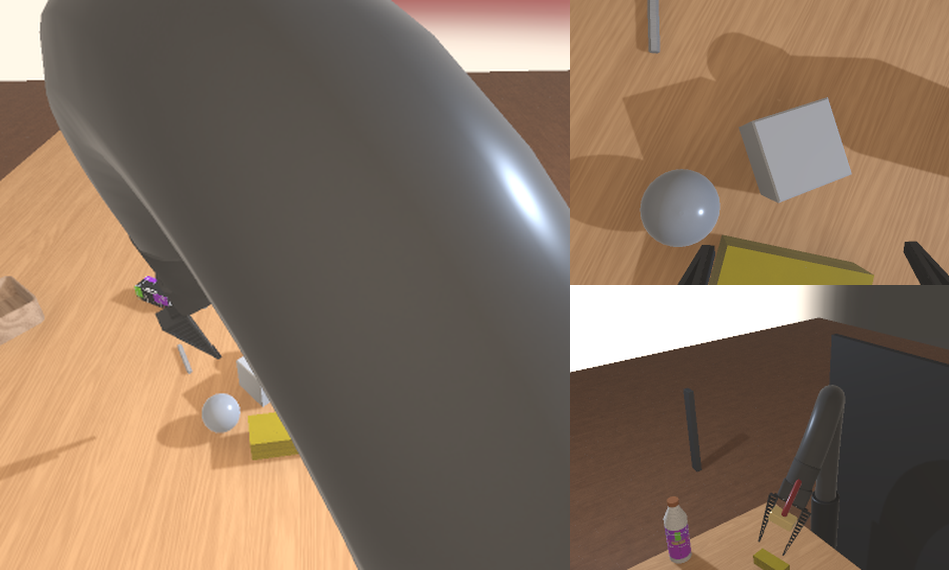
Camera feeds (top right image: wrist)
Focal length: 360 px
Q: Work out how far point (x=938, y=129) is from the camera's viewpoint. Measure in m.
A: about 0.270 meters
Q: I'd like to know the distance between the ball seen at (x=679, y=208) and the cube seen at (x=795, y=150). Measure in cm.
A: about 6.7 centimeters
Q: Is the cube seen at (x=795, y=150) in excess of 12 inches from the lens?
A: no
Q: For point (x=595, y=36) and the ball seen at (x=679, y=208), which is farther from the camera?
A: point (x=595, y=36)
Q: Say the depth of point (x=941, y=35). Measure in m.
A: about 0.273 meters
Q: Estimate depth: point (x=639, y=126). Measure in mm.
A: about 225 millimeters
